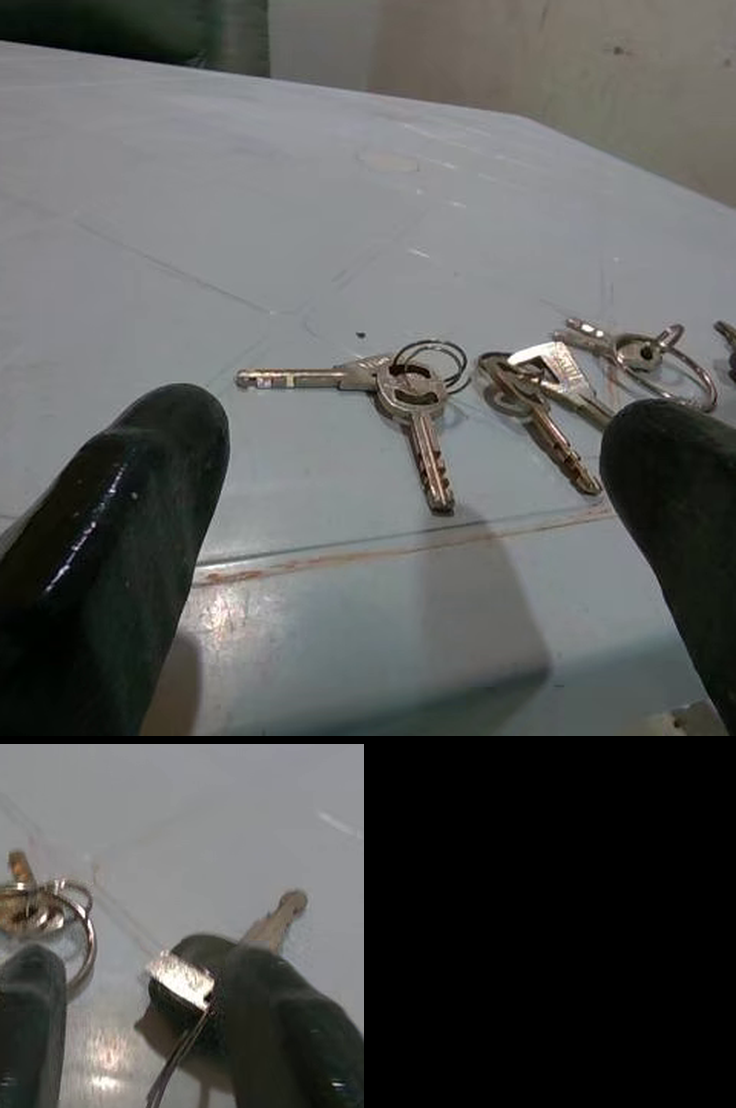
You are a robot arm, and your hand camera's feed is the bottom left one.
[request] Check whether the distance from the camera to the spot at (142, 766) exceeds 0.17 m.
[reply] Yep.
[request] Please determine how far apart the spot at (55, 897) and the spot at (121, 1100) are.
[reply] 0.06 m.
[request] what is distance of the spot at (301, 1042) to the camera
[reply] 0.07 m.
[request] Please tell me the depth of the spot at (55, 897) as seen from the camera.
[reply] 0.15 m.
[request] Depth reading at the spot at (25, 1027)?
[reply] 0.07 m.
[request] From the camera, how far is the spot at (25, 924)?
[reply] 0.14 m.
